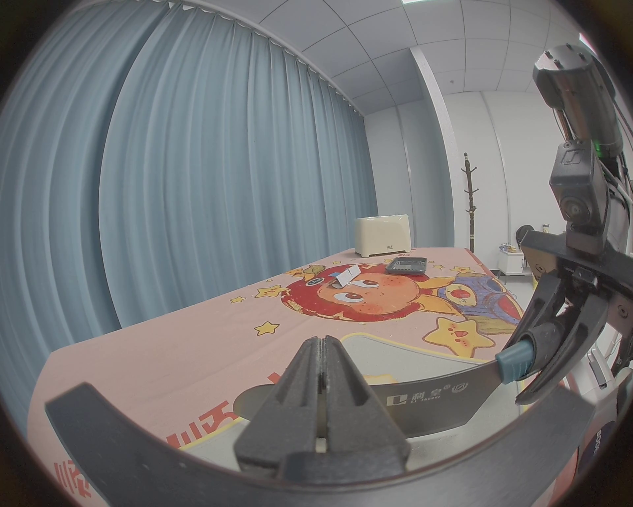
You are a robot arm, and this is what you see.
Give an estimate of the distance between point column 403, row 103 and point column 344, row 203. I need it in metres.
About 2.23 m apart.
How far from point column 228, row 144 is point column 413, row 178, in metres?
Roughly 2.60 m in a straight line.
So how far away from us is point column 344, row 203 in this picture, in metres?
The camera is 1.91 m from point column 344, row 203.
